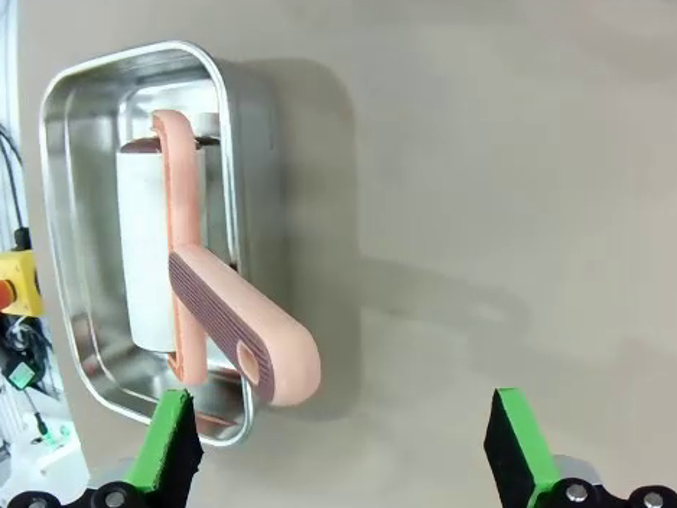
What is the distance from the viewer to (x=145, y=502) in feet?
0.29

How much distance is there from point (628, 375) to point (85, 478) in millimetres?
677

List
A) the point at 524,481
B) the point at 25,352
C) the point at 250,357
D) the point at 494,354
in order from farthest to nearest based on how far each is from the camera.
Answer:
the point at 25,352, the point at 494,354, the point at 250,357, the point at 524,481

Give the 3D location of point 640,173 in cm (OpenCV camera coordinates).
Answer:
(12.0, -3.3, 18.3)

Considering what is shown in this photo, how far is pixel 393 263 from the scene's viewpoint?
0.24 m

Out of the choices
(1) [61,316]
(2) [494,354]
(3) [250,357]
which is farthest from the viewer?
(1) [61,316]

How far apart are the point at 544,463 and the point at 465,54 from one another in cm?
16.5

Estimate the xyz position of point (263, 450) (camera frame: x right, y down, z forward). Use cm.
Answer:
(-4.7, 12.1, 30.5)

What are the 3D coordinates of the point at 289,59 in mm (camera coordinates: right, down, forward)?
(-24, -92, 236)

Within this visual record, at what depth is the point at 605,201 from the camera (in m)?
0.19

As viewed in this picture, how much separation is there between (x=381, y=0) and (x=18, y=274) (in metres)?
0.53

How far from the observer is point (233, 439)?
22.9cm

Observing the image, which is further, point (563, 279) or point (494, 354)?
point (494, 354)

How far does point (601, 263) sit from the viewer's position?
199 mm

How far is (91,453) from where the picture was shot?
399 mm

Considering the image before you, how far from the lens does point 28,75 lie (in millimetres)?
321

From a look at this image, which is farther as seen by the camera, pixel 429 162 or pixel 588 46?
pixel 429 162

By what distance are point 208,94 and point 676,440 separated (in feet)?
0.95

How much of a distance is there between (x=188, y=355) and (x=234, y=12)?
171mm

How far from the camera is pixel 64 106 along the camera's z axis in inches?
9.59

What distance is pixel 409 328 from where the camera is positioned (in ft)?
0.80

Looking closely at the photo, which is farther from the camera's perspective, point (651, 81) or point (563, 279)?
point (563, 279)

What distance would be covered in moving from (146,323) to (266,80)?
136mm
